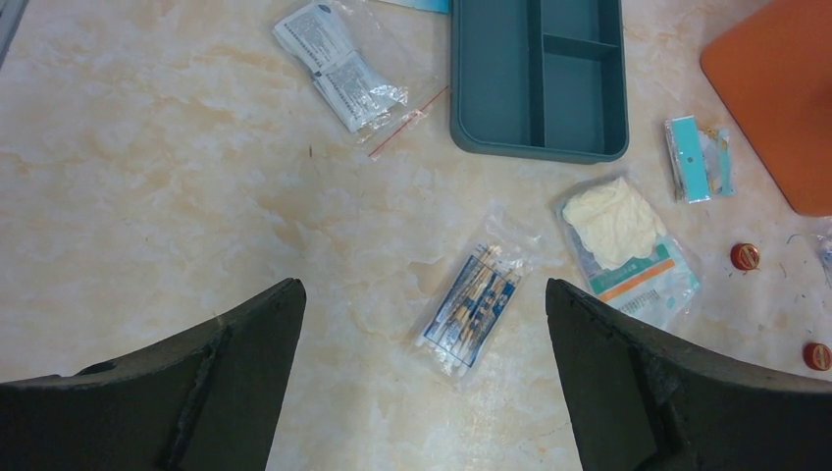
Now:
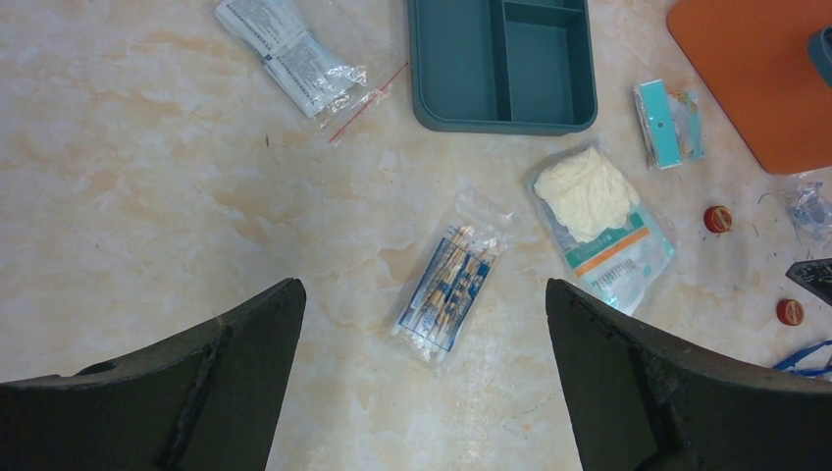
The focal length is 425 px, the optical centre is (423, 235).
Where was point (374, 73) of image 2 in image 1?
[415, 94]
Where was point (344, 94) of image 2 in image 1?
[386, 112]
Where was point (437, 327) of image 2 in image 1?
[460, 342]
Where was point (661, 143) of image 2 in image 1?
[690, 178]
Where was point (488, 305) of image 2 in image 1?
[511, 325]
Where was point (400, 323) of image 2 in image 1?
[425, 335]
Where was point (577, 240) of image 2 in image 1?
[602, 267]
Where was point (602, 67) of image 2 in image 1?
[635, 100]
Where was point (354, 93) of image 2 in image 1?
[395, 112]
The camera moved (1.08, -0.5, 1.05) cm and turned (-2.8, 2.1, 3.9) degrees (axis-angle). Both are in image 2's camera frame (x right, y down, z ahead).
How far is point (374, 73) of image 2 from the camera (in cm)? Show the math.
In image 1: (415, 94)
Lens distortion: small
Corrected for the turn = (415, 94) rotated by (2.8, -2.1, -3.9) degrees = (389, 72)
Disparity in x = 389 - 374 = 15 px
Pixels from centre = 389 - 423 = -34 px
Depth = (focal length * move right - pixels from centre * move ahead) / disparity = (425 * 1.08 - (-34) * 1.05) / 15 = (459 - (-35.7)) / 15 = 494.7 / 15 = 33.0 cm
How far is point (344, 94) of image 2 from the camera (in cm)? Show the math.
In image 1: (386, 112)
Lens distortion: small
Corrected for the turn = (386, 112) rotated by (2.8, -2.1, -3.9) degrees = (360, 92)
Disparity in x = 360 - 344 = 16 px
Pixels from centre = 360 - 423 = -63 px
Depth = (focal length * move right - pixels from centre * move ahead) / disparity = (425 * 1.08 - (-63) * 1.05) / 16 = (459 - (-66.15)) / 16 = 525.15 / 16 = 32.8 cm
